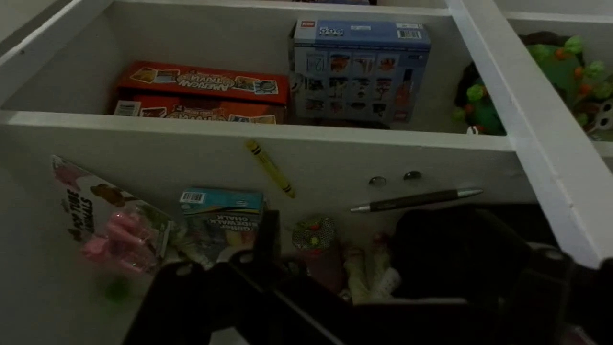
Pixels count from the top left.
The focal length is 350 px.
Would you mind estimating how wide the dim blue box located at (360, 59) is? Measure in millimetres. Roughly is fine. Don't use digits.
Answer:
one hundred eighty-nine millimetres
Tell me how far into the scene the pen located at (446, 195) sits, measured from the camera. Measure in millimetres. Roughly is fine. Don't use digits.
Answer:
three hundred sixty millimetres
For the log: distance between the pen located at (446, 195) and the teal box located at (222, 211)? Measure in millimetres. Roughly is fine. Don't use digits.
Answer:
two hundred thirty-two millimetres
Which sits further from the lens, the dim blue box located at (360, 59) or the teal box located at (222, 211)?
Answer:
the dim blue box
